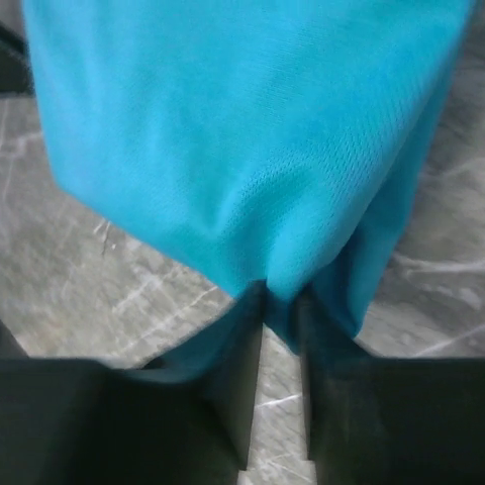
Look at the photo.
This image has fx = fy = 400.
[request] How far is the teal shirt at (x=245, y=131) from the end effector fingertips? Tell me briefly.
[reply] The gap between the jaw tips and the teal shirt at (x=245, y=131) is about 6.1 centimetres.
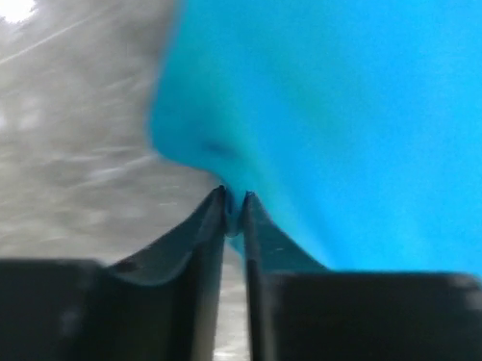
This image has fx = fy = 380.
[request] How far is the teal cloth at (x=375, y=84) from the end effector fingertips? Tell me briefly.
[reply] The gap between the jaw tips and the teal cloth at (x=375, y=84) is about 10.2 centimetres.
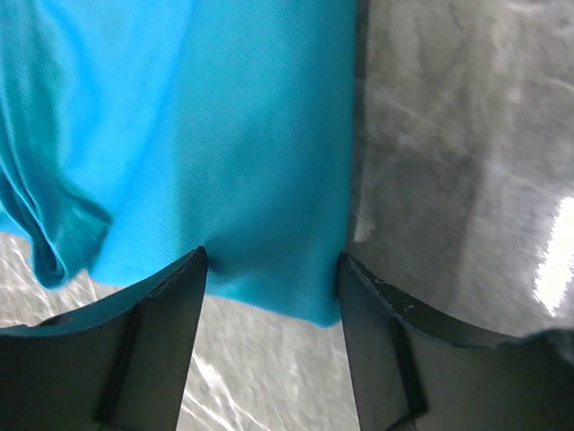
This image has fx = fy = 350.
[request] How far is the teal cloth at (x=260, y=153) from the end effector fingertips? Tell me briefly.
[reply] The gap between the jaw tips and the teal cloth at (x=260, y=153) is about 4.6 centimetres.
